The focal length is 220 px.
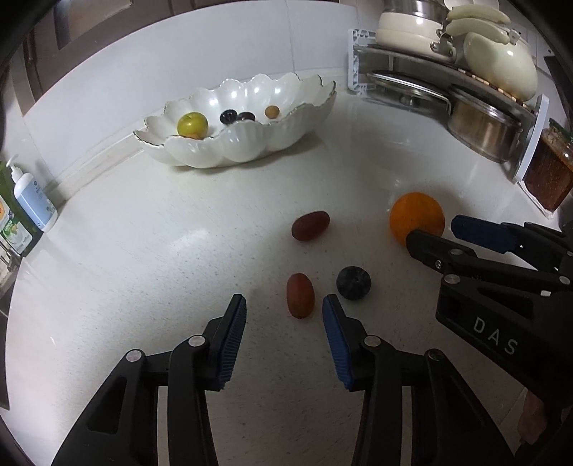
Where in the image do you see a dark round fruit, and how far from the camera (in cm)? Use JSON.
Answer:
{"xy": [354, 282], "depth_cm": 13.1}

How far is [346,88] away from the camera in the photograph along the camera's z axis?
43.4 centimetres

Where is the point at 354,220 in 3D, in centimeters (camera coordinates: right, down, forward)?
(5.8, -1.9, 17.7)

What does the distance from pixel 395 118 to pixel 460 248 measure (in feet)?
1.160

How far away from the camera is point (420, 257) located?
116mm

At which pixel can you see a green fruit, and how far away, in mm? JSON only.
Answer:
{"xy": [192, 124], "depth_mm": 261}

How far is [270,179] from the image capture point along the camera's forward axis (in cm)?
22.3

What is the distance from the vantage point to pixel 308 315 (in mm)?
128

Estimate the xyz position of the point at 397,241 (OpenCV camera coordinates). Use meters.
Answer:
(0.091, -0.002, 0.160)

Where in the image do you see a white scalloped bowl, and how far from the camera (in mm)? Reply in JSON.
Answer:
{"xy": [251, 143], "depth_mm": 192}

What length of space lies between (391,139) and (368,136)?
3.4 cm

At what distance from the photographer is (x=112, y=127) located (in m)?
0.291

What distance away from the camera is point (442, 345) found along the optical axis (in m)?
0.106

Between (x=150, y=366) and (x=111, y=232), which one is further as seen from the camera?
(x=111, y=232)

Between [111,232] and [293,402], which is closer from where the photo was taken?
[293,402]

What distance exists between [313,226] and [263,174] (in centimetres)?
10.2

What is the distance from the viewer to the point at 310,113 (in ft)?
0.630

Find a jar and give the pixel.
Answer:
(548, 179)

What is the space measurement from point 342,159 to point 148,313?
0.248 metres

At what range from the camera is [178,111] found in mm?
303

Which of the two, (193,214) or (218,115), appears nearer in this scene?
(193,214)
